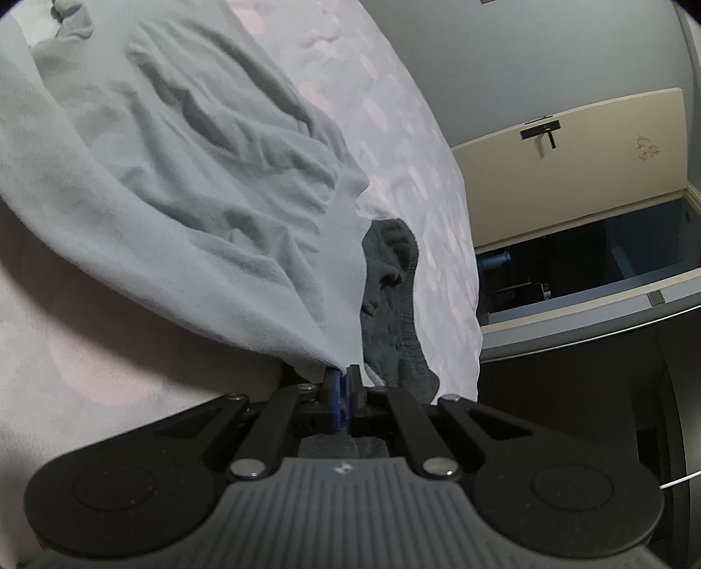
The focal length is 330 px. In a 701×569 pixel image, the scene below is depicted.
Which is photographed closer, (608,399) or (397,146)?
(397,146)

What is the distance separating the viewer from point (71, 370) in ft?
0.34

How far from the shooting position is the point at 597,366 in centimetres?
121.9

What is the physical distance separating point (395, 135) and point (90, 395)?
0.57 m

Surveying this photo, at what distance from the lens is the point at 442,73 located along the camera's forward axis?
4.717ft

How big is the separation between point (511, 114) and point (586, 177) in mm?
633

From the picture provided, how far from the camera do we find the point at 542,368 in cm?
140.6

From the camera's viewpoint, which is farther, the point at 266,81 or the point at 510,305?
the point at 510,305

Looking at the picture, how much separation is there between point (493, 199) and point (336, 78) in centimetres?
176.4

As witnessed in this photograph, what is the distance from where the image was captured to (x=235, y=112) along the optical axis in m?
0.22

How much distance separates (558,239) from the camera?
2.99 metres

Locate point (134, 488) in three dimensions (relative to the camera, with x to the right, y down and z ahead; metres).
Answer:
(-0.039, 0.035, 0.043)

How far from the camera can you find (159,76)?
0.15 metres

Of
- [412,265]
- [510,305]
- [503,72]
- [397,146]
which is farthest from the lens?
[510,305]

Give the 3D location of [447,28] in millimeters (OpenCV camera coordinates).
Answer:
(527, -1402, 1239)

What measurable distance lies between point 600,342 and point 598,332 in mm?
58

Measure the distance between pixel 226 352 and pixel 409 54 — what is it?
72.52 inches

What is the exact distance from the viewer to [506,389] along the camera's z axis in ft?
4.79

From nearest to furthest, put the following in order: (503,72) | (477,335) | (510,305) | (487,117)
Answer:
(477,335) < (503,72) < (487,117) < (510,305)

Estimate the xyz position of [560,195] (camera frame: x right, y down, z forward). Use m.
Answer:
(1.357, -0.632, 1.704)

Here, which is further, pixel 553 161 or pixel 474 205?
pixel 474 205

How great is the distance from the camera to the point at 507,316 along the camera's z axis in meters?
2.82

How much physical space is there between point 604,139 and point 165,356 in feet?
7.25
